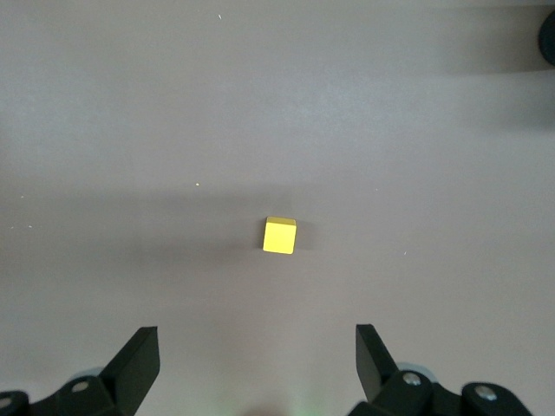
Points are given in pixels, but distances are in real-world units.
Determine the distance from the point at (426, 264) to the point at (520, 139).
It's about 27 centimeters.
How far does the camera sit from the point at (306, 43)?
54 centimeters or so.
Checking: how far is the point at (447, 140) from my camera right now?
Roughly 57 centimeters.
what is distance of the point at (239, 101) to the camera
Somewhere near 56 centimeters.
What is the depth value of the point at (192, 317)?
About 63 centimeters from the camera.
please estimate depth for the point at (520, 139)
I'd estimate 57 centimeters.
